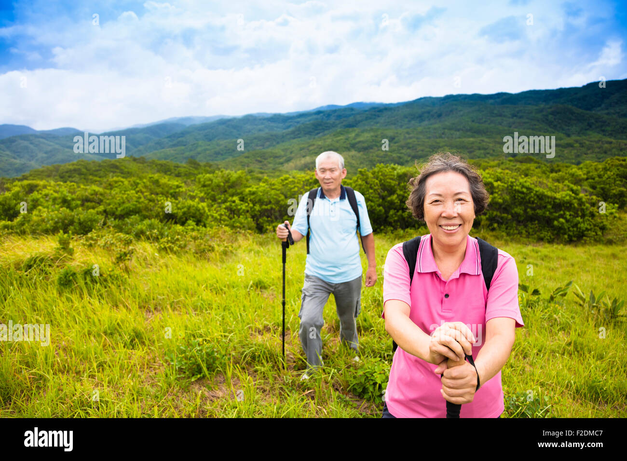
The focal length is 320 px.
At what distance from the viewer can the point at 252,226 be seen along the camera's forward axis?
1164cm

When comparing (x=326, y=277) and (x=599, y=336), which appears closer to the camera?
(x=326, y=277)

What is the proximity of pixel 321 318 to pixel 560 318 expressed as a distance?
3.45 meters

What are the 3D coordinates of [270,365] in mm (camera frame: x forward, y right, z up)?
(3176, -419, -1329)

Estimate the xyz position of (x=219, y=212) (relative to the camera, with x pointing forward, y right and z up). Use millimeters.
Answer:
(11430, -3334, 640)

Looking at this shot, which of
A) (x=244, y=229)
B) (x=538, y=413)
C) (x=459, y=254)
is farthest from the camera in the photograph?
(x=244, y=229)

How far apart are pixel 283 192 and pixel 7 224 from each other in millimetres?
8250

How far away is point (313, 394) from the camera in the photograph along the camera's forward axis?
9.43 ft

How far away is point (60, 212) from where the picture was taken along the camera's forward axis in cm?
807

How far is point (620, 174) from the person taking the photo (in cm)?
1461

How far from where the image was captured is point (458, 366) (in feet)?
3.47

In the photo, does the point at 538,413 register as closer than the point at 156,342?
Yes

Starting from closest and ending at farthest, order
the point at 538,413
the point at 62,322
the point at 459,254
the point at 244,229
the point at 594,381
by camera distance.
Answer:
the point at 459,254
the point at 538,413
the point at 594,381
the point at 62,322
the point at 244,229

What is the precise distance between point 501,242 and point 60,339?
41.4 feet

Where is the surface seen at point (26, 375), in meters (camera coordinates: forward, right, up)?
(2.85, -2.53, -1.28)

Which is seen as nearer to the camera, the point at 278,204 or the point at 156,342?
the point at 156,342

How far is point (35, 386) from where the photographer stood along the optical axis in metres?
2.76

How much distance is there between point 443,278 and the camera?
4.75 ft

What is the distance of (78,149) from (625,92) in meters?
112

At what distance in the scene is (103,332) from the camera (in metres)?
3.59

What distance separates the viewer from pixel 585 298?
5.04 metres

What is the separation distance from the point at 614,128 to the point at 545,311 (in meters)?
84.5

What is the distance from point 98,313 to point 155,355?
3.52ft
